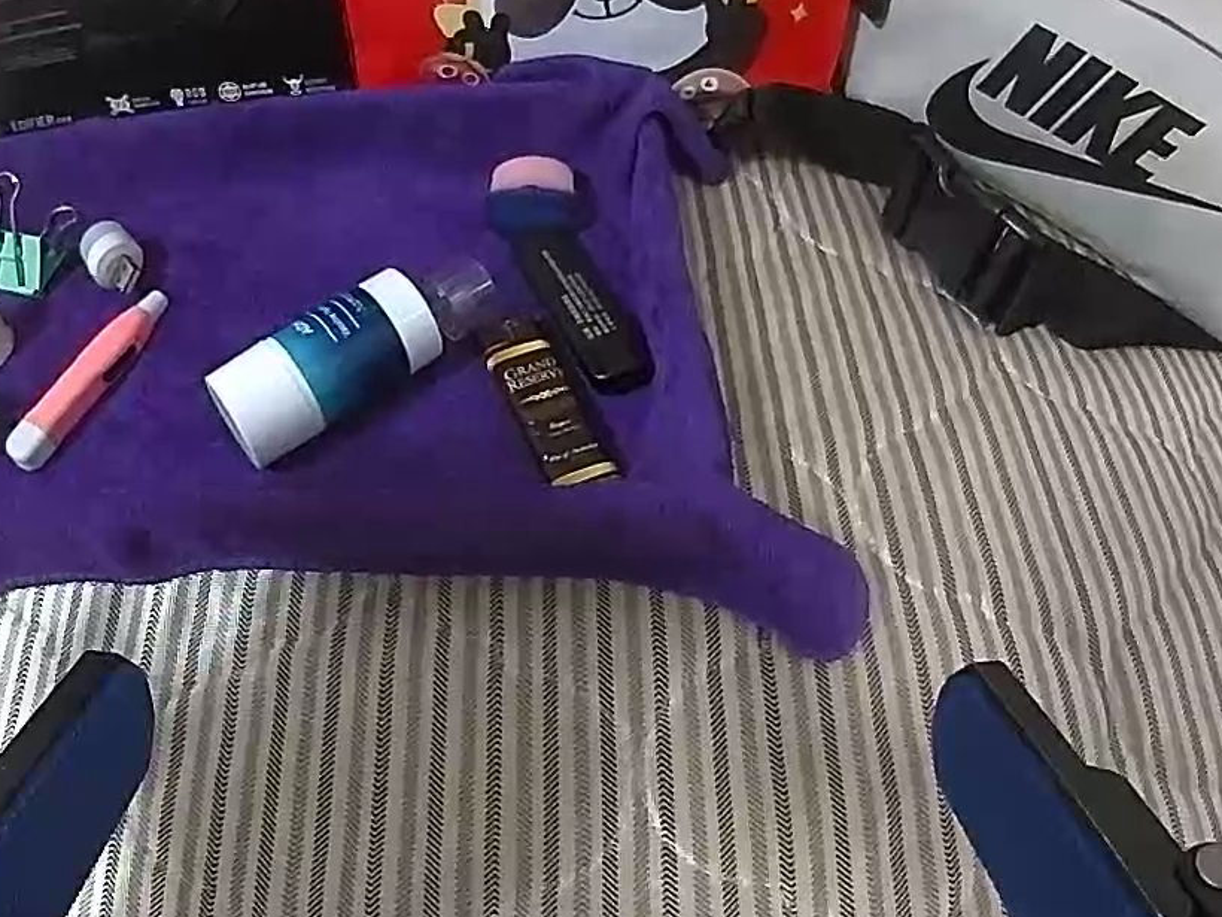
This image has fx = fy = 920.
Q1. Do you know how wide the bottle near (x=380, y=331) is? Reply in plain English.
A1. Something like 3.6 cm.

